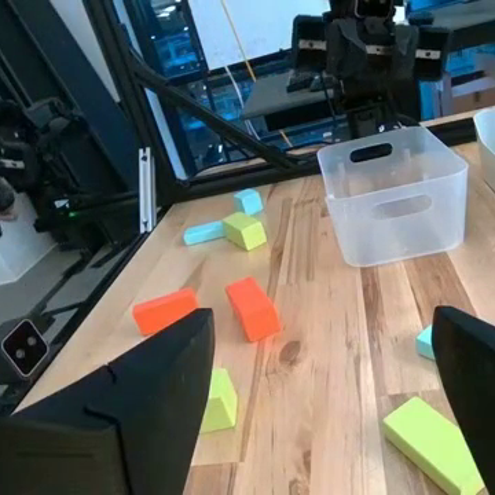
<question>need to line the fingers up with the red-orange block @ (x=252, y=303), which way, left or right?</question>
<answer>left</answer>
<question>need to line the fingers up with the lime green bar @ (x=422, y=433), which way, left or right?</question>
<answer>right</answer>
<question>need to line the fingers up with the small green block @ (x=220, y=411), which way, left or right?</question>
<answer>left</answer>
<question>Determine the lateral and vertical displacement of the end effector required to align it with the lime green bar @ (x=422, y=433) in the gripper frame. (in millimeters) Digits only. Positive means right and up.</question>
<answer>69, -138</answer>
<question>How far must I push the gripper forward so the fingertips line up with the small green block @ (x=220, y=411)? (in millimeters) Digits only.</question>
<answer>156</answer>
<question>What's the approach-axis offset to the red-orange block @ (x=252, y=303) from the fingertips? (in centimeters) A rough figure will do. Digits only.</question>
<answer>26</answer>
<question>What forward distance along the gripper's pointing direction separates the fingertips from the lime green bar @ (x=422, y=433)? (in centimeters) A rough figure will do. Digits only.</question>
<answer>11</answer>
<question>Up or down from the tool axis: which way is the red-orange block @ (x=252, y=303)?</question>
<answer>down</answer>
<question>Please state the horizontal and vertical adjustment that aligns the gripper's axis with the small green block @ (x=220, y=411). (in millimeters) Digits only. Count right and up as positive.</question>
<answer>-58, -161</answer>
